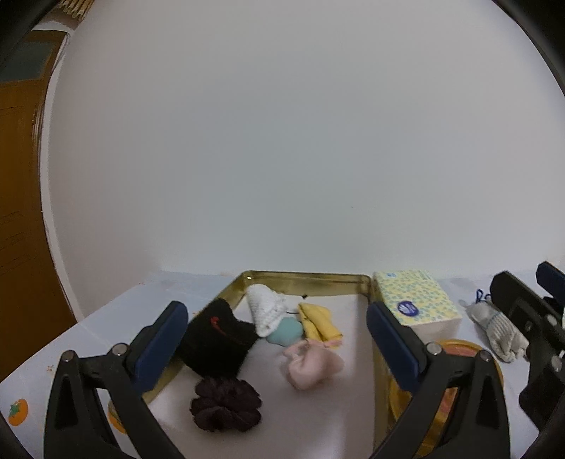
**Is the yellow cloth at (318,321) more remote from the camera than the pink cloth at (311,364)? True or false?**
true

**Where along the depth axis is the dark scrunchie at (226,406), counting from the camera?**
approx. 126 millimeters

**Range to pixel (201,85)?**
approx. 315 millimeters

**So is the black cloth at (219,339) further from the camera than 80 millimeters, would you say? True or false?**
true

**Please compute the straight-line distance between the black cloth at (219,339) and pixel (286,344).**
approx. 73 millimeters

